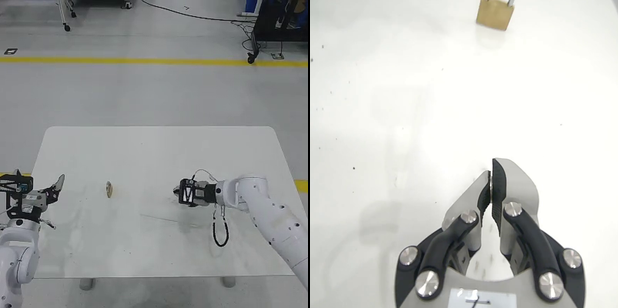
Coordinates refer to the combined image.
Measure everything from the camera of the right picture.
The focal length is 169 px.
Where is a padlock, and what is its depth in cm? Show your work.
Pixel: (495, 12)
Edge pixels: (479, 5), (512, 13)
Span in the image = √((512 − 479)² + (13 − 5)²) = 34 px
True span ≈ 4.4 cm
Distance from the camera = focal length × true span / span in the image = 169 × 4.4 / 34 = 21.9 cm
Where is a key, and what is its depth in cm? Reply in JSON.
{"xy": [490, 184], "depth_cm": 11.4}
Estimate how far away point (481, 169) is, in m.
0.177
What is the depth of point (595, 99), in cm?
23.7
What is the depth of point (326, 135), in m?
0.152
